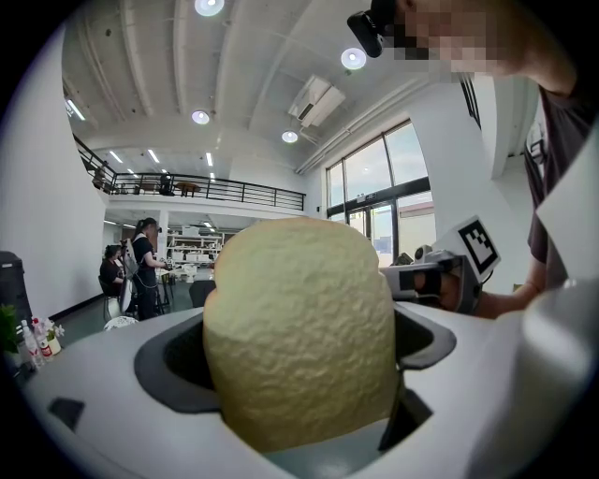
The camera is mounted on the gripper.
- Compute the depth of the spot at pixel (x=357, y=225) in camera coordinates. (in m)
= 3.97
- Compute the depth of the spot at pixel (x=226, y=200) in camera coordinates. (in m)
= 4.33
- Compute the depth of the spot at pixel (x=401, y=158) in camera coordinates. (in m)
= 2.77
- Compute the depth of the spot at pixel (x=249, y=154) in camera coordinates. (in m)
= 5.07
- Compute the depth of the spot at pixel (x=207, y=283) in camera coordinates. (in m)
= 1.62
- Compute the depth of the spot at pixel (x=261, y=123) in camera coordinates. (in m)
= 4.31
- The spot at pixel (x=249, y=154) and the spot at pixel (x=401, y=158): distance (m)?
= 5.31
